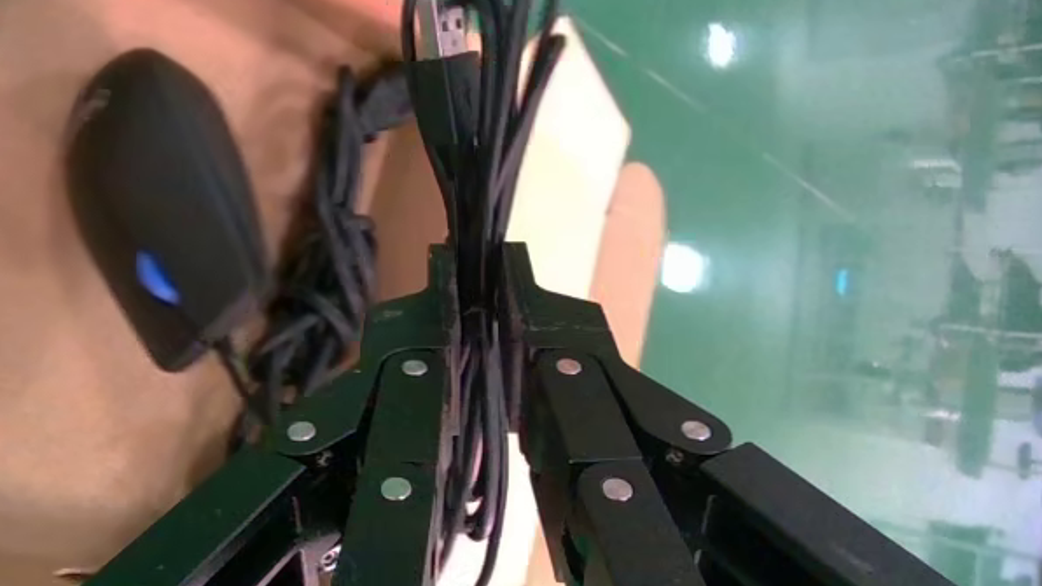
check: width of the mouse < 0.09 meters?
yes

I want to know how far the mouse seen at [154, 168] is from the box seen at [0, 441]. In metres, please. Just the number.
0.098

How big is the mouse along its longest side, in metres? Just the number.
0.099

